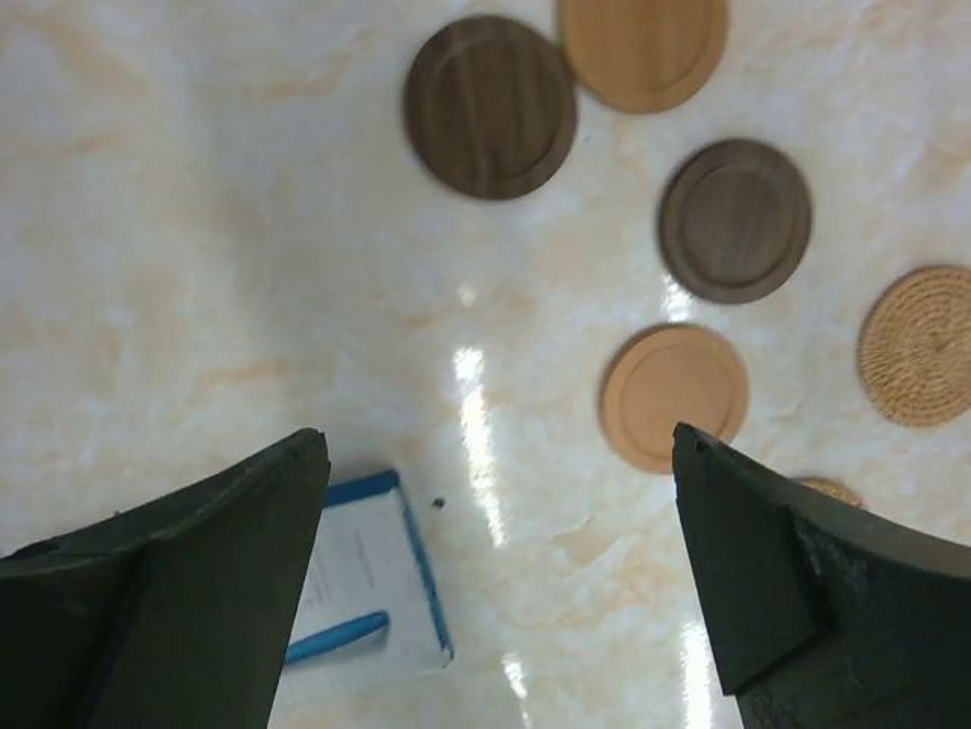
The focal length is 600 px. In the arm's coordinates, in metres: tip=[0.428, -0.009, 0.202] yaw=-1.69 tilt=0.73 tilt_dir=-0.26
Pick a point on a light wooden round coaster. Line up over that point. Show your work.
Light wooden round coaster: pixel (678, 372)
Spot straight below the gripper: (459, 349)
Offset right in the picture ≈ 0.127 m
Offset up in the picture ≈ -0.015 m
Picture right, in the arm's axes = (cos(yaw), sin(yaw)) = (cos(-1.69), sin(-1.69)) = (-0.119, -0.993)
Picture up, in the arm's axes = (-sin(yaw), cos(yaw)) = (0.993, -0.119)
Move = offset right × picture right + offset up × picture up = 0.127 × (-0.119, -0.993) + (-0.015) × (0.993, -0.119) = (-0.030, -0.124) m
Target = tip + move = (0.428, -0.009) + (-0.030, -0.124) = (0.398, -0.133) m
Distance to move = √((-0.030)² + (-0.124)²) = 0.128 m
Lined up already (within 0.02 m)? 0.128 ≥ 0.02, so no
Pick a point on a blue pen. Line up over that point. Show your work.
Blue pen: pixel (339, 637)
Spot straight below the gripper: (459, 349)
Offset right in the picture ≈ -0.068 m
Offset up in the picture ≈ -0.153 m
Picture right, in the arm's axes = (cos(yaw), sin(yaw)) = (cos(-1.69), sin(-1.69)) = (-0.119, -0.993)
Picture up, in the arm's axes = (-sin(yaw), cos(yaw)) = (0.993, -0.119)
Move = offset right × picture right + offset up × picture up = -0.068 × (-0.119, -0.993) + (-0.153) × (0.993, -0.119) = (-0.144, 0.086) m
Target = tip + move = (0.428, -0.009) + (-0.144, 0.086) = (0.284, 0.077) m
Distance to move = √((-0.144)² + 0.086²) = 0.168 m
Lined up already (within 0.02 m)? 0.168 ≥ 0.02, so no
